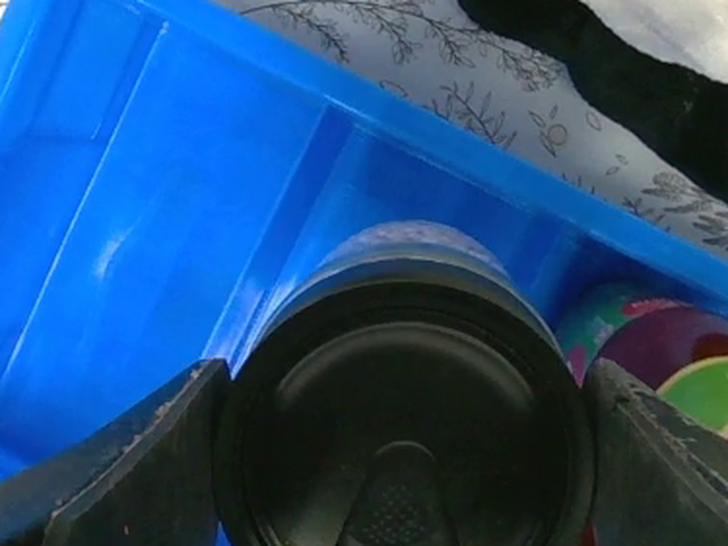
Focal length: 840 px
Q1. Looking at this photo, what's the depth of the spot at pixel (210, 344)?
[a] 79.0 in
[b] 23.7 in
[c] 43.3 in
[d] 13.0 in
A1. d

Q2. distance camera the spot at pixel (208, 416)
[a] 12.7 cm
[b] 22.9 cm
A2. a

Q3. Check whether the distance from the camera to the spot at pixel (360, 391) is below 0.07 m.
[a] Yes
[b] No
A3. b

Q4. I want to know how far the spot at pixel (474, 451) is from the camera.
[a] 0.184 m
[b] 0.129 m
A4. b

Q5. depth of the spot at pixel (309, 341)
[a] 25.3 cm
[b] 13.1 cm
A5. b

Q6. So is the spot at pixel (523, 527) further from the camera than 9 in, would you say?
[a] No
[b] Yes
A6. a

